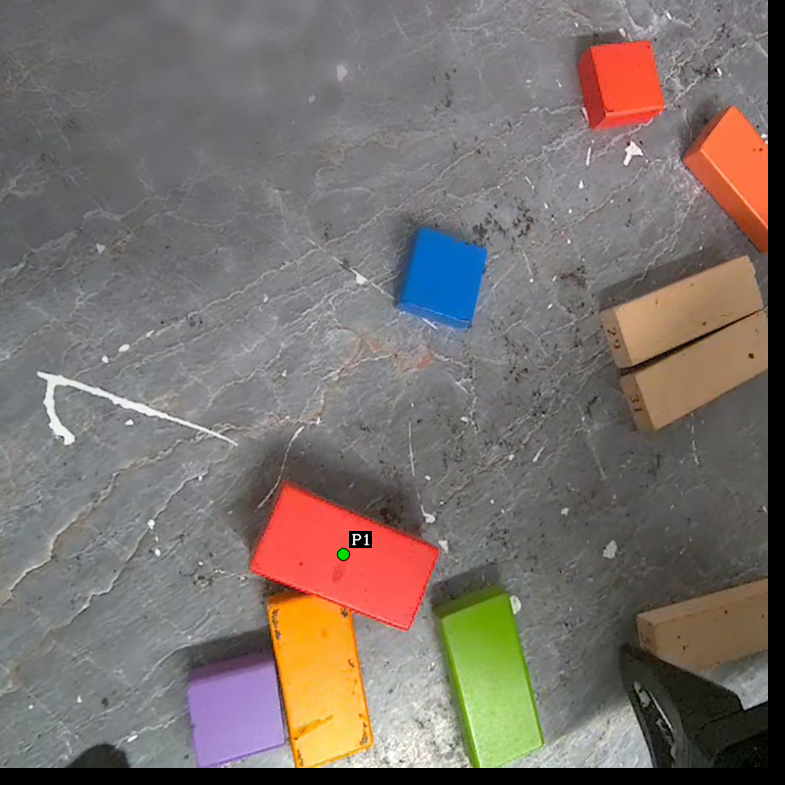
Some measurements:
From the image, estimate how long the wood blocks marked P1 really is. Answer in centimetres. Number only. 6.1
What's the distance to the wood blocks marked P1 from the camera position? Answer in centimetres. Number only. 24.6
